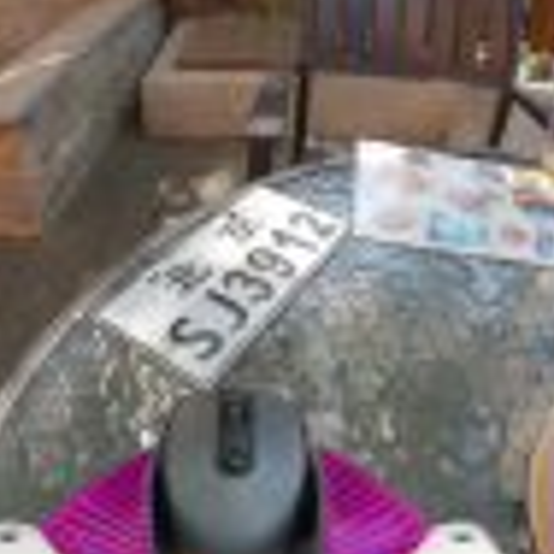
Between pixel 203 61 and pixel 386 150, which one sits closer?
pixel 386 150

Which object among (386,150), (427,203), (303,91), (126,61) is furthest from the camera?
(126,61)

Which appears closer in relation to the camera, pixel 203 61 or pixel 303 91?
pixel 303 91

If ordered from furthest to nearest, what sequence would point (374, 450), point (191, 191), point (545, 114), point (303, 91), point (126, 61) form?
point (126, 61)
point (191, 191)
point (303, 91)
point (545, 114)
point (374, 450)

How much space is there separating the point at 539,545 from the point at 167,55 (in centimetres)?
233.4

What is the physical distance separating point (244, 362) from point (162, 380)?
0.153ft

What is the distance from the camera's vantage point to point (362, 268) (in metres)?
0.349

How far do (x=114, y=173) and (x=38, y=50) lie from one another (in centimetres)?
56.9

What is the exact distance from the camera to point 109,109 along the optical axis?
1.954 meters

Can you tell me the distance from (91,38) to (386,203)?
173.4 cm

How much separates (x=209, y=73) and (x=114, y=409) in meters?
1.910

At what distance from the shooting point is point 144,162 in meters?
1.894

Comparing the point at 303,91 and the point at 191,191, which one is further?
the point at 191,191

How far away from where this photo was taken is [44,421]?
0.243 metres

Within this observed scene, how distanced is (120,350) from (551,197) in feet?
1.315

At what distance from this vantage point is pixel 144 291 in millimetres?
320

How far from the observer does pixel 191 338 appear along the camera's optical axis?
29.3 centimetres

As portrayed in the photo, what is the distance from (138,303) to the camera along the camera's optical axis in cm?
31.2

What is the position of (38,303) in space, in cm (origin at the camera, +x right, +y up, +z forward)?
(-64.9, -7.5, 130.5)

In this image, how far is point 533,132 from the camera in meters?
1.478

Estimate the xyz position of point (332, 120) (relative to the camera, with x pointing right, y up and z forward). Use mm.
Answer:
(237, 635, 2037)

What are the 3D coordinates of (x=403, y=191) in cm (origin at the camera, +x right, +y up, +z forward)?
(10.8, 7.1, 42.3)

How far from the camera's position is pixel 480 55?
0.990 meters
